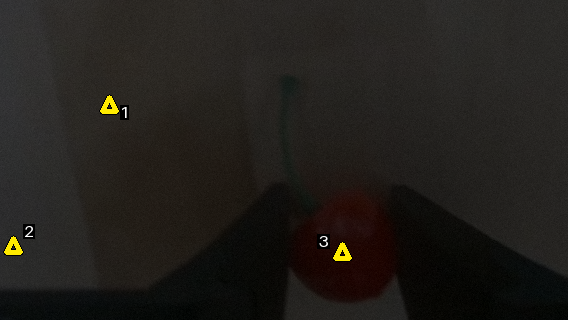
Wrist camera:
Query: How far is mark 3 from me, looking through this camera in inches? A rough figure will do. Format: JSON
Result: {"value_in": 4}
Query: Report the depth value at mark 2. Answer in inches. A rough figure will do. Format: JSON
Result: {"value_in": 5}
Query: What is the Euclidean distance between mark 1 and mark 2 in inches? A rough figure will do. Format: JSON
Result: {"value_in": 2}
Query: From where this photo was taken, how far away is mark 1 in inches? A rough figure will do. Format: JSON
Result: {"value_in": 4}
